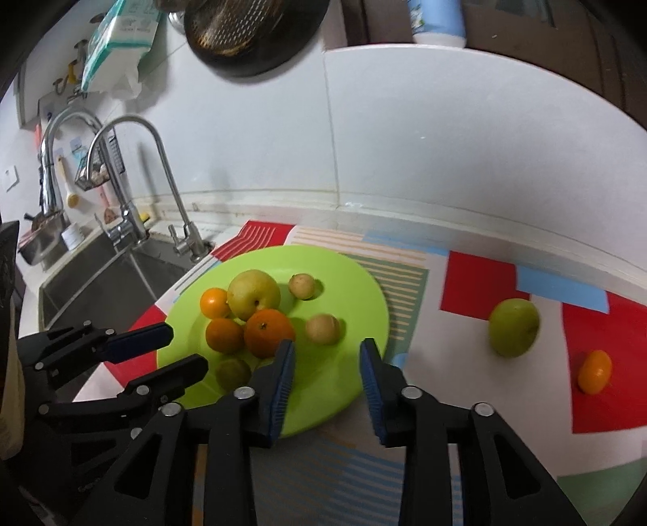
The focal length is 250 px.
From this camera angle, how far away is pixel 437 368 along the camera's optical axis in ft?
0.58

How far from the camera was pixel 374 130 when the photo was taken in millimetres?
239

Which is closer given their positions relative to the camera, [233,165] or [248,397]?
[248,397]

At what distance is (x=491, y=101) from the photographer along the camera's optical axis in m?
0.16

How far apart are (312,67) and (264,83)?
2.84 inches

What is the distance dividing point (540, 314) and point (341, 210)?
271 mm

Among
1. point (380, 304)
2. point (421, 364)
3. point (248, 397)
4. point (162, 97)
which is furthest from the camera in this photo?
point (162, 97)

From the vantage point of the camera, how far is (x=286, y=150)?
0.30 m

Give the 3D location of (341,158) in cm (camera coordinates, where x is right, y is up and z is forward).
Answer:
(1.8, 14.6, 27.9)

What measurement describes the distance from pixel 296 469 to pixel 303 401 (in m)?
0.05

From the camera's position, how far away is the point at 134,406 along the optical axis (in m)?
0.07

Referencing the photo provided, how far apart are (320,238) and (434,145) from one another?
0.18 meters

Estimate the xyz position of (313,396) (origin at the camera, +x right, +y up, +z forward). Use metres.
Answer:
(-0.010, -0.082, 0.160)

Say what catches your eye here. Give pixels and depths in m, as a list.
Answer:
- green apple (513, 327): 0.150 m
- patterned mat (477, 283): 0.229 m

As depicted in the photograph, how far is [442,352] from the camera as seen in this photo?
18.6 cm

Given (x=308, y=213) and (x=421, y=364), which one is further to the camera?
(x=308, y=213)

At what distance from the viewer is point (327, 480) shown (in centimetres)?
12.1

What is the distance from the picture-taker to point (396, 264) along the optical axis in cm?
26.6
